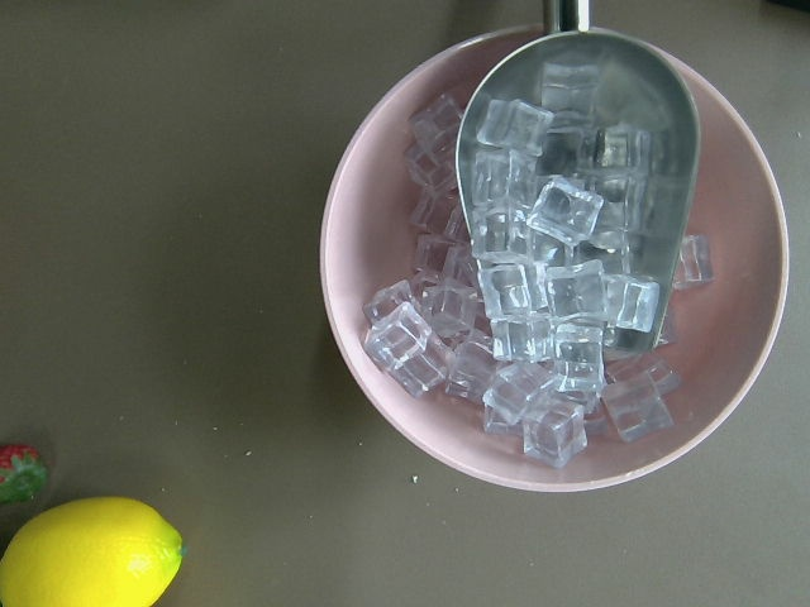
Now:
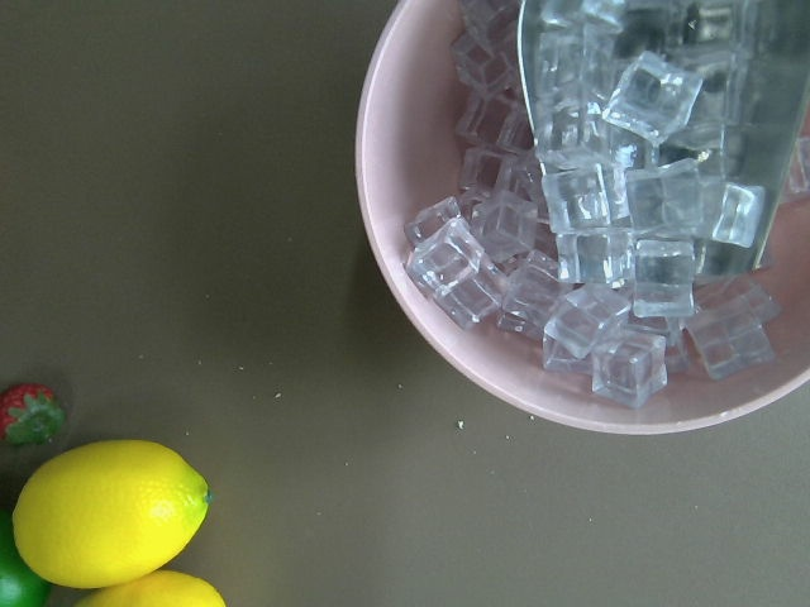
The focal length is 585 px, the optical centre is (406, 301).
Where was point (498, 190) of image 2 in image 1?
[445, 274]
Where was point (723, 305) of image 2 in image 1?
[632, 378]
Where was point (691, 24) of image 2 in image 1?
[598, 147]
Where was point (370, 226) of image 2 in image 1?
[331, 315]
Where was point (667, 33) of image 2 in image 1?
[579, 155]
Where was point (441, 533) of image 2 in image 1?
[397, 579]
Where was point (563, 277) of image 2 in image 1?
[498, 355]
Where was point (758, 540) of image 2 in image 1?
[680, 581]
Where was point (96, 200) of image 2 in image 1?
[84, 274]
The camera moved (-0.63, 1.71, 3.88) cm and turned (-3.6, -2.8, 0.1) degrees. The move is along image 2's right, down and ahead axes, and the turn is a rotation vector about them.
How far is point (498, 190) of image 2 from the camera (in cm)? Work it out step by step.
Same point in image 1: (445, 274)
Lens distortion: small
Corrected for the turn = (445, 274) rotated by (3.6, 2.8, -0.1) degrees = (474, 237)
Shift in y = 237 - 190 = 47 px
Pixels from centre = 237 - 301 = -64 px
Depth = (focal length * move down - pixels from centre * move ahead) / shift = (585 * 1.71 - (-64) * 3.88) / 47 = (1000.35 - (-248.32)) / 47 = 1248.67 / 47 = 26.6 cm
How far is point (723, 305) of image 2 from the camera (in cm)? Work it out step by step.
Same point in image 1: (632, 378)
Lens distortion: small
Corrected for the turn = (632, 378) rotated by (3.6, 2.8, -0.1) degrees = (664, 342)
Shift in x = 664 - 723 = -59 px
Pixels from centre = 664 - 406 = 258 px
Depth = (focal length * move right - pixels from centre * move ahead) / shift = (585 * (-0.63) - 258 * 3.88) / (-59) = (-368.55 - 1001.04) / (-59) = -1369.59 / (-59) = 23.2 cm
